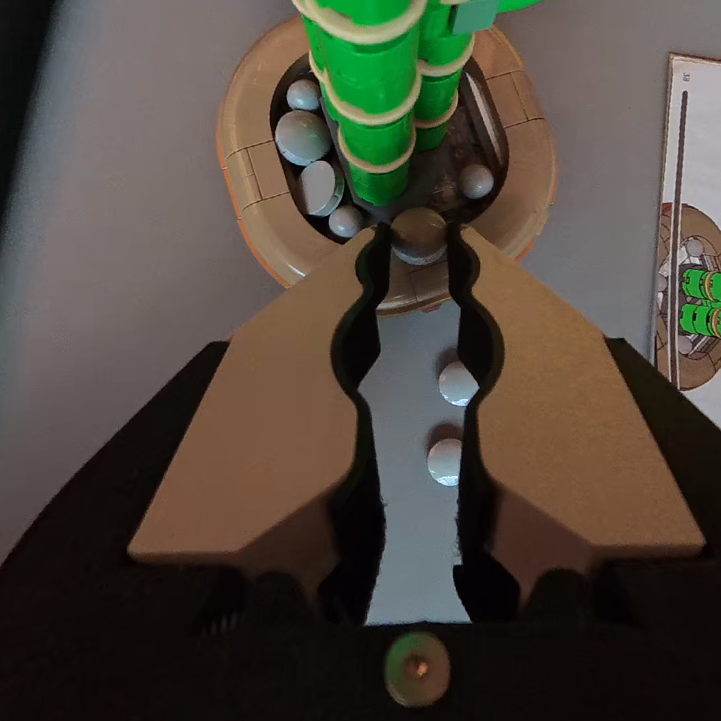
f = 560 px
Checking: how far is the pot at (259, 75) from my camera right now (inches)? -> 6.1 inches
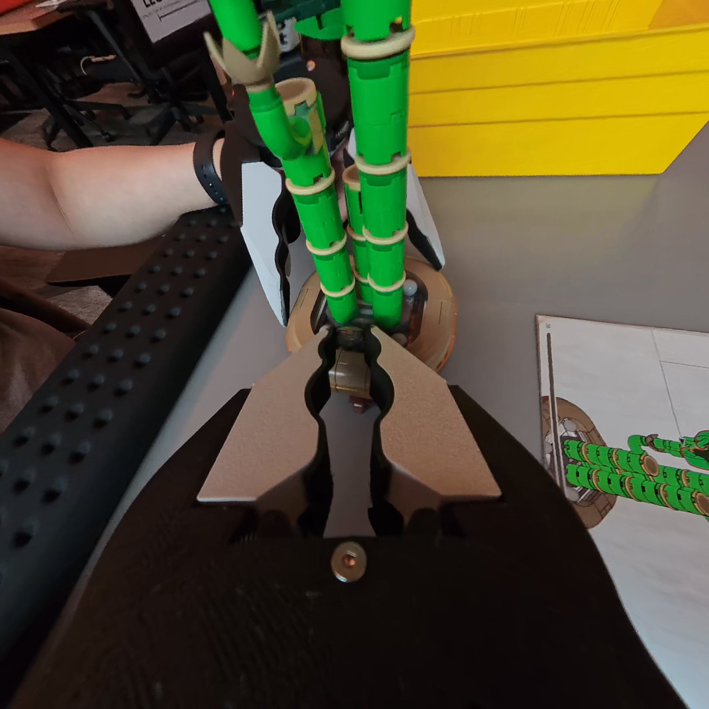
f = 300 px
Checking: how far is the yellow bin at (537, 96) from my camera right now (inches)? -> 9.5 inches
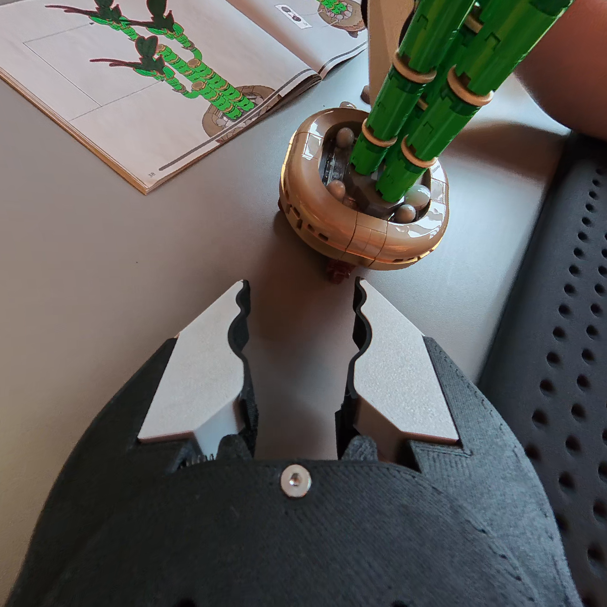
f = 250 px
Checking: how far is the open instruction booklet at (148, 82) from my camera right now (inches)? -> 7.5 inches
